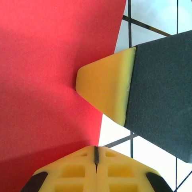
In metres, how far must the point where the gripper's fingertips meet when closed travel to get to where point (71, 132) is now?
0.020

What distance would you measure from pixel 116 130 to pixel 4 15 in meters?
0.102

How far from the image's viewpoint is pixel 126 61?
68 mm

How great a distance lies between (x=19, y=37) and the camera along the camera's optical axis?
2.96 inches

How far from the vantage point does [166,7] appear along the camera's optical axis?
177mm

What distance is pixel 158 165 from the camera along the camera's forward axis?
6.96 inches

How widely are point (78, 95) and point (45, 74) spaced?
0.024 m

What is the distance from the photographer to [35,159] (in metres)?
0.083

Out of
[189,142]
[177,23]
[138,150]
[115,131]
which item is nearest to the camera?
[189,142]

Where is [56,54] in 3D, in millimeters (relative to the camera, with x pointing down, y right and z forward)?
(-23, -22, 89)

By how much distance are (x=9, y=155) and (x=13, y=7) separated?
7.0 centimetres

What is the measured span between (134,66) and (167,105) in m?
0.021

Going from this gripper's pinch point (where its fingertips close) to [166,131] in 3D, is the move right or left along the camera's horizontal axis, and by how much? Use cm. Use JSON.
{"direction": "right", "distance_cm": 2.9}

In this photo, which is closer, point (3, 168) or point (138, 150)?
point (3, 168)

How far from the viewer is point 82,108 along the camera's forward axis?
10.2cm

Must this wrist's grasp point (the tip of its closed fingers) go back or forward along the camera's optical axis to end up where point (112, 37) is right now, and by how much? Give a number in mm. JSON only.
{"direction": "forward", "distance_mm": 25}

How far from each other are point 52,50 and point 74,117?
41 millimetres

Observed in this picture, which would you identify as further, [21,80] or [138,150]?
[138,150]

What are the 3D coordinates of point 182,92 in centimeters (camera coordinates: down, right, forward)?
(-0.2, 3.5, 6.4)

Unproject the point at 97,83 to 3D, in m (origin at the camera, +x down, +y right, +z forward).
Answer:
(-0.006, 0.001, 0.081)

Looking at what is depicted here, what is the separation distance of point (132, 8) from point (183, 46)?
9.0 cm

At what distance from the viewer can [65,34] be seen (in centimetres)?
9.2

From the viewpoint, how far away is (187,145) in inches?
2.58

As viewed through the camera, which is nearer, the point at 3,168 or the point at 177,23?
the point at 3,168

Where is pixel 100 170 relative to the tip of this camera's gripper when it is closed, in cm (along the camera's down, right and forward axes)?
(-0.4, 0.2, -2.9)

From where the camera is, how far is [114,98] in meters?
0.072

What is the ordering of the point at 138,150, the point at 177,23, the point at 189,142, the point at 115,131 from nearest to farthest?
the point at 189,142 < the point at 115,131 < the point at 138,150 < the point at 177,23
